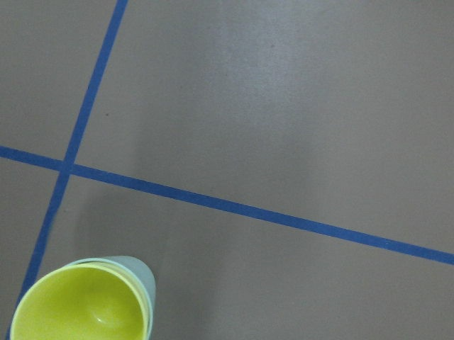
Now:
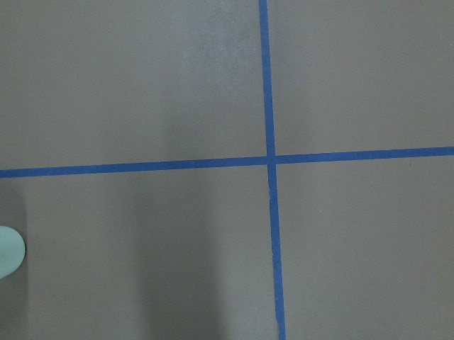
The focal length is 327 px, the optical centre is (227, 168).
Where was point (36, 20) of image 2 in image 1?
[247, 15]
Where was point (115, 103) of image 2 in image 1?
[318, 143]
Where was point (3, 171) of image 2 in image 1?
[161, 186]
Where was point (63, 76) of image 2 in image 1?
[263, 92]
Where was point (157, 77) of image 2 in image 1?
[372, 127]
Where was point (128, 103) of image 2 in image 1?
[333, 148]
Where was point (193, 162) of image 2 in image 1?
[391, 242]
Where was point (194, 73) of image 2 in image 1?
[416, 136]
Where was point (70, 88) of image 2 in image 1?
[268, 109]
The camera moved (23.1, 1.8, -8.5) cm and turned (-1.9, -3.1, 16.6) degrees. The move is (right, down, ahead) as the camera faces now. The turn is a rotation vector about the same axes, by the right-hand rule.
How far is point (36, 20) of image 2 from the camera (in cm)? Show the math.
Match in image 1: (247, 15)
Lens distortion: small
Without the rotation = (247, 15) rotated by (1.9, 3.1, -16.6) degrees = (218, 0)
Shift in x = 218 - 36 = 182 px
Pixels from centre = 218 - 227 = -9 px
Depth = (focal length · move right - pixels from centre · move ahead) / shift = (327 · 23.1 - (-9) · (-8.5)) / 182 = (7553.7 - 76.5) / 182 = 7477.2 / 182 = 41.1 cm
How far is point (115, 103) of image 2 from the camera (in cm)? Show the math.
Match in image 1: (318, 143)
Lens distortion: small
Without the rotation = (318, 143) rotated by (1.9, 3.1, -16.6) degrees = (325, 104)
Shift in x = 325 - 115 = 210 px
Pixels from centre = 325 - 227 = 98 px
Depth = (focal length · move right - pixels from centre · move ahead) / shift = (327 · 23.1 - 98 · (-8.5)) / 210 = (7553.7 - (-833)) / 210 = 8386.7 / 210 = 39.9 cm
